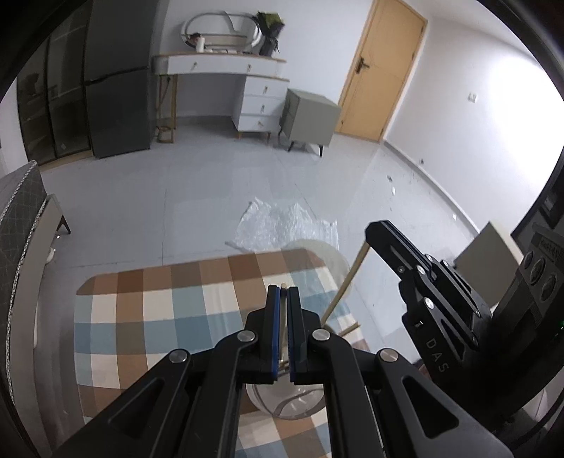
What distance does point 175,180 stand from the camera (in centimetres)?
112.7

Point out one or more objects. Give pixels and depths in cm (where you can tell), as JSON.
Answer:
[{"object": "clear glass cup", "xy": [286, 402]}, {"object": "round white stool", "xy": [328, 254], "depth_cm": 76.1}, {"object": "pale wooden chopstick", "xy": [282, 363]}, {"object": "checkered table", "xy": [159, 310], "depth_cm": 34.3}]

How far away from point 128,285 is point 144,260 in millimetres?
483

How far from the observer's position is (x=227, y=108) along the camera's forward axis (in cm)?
176.3

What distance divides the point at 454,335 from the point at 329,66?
241.2 cm

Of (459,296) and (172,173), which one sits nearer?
(459,296)

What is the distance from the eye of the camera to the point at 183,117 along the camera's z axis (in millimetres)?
1647

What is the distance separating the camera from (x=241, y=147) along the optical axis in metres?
1.546

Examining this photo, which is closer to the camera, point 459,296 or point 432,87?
point 459,296

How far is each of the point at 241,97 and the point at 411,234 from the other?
1600mm

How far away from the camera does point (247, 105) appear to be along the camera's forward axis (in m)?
1.392

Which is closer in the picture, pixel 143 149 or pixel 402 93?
pixel 143 149

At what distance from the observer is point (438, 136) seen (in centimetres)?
186.8

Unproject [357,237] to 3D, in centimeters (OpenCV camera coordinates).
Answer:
(41.7, -1.4, 114.1)

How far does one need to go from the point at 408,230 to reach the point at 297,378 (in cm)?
153.7

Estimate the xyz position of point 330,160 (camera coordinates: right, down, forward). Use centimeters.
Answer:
(41.8, -68.5, 174.4)

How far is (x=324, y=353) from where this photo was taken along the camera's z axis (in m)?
0.068

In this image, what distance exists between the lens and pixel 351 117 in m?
2.235
